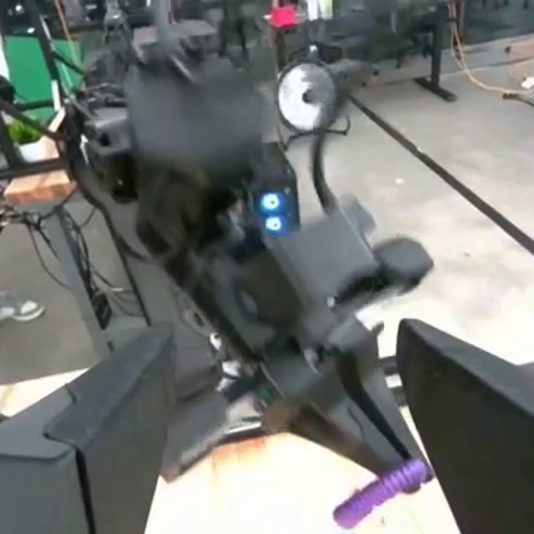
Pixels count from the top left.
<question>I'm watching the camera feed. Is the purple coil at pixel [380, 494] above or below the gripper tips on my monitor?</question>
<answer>below</answer>
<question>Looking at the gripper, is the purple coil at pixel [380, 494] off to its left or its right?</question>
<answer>right</answer>
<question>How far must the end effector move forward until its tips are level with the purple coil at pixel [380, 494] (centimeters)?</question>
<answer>6</answer>
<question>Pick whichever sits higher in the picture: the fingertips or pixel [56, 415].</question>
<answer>the fingertips</answer>
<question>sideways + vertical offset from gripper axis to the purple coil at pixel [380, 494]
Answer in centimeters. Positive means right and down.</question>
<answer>[4, 11]</answer>
